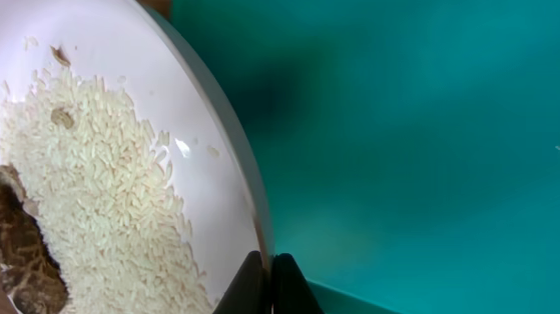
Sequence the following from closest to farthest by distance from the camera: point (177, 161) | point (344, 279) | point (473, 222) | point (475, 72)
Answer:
point (177, 161)
point (475, 72)
point (473, 222)
point (344, 279)

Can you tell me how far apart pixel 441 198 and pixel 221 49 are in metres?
0.174

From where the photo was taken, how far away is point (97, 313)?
0.509ft

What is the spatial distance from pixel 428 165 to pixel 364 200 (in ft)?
0.152

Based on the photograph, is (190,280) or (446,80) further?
(446,80)

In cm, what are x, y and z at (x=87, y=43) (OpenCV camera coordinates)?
(-8.1, -4.8, 13.3)

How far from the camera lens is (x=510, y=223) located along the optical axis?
201mm

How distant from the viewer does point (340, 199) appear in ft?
0.743

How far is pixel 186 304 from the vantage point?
0.134 m

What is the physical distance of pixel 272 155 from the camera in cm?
23.1

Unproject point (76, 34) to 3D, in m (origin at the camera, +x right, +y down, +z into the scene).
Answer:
(-0.086, -0.052, 0.134)

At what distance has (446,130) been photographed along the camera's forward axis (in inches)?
7.75

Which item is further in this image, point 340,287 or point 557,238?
point 340,287

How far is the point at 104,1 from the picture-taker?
0.410 feet

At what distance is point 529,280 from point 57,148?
0.912 feet

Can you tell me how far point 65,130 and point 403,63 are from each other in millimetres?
182

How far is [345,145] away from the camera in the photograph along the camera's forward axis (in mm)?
216
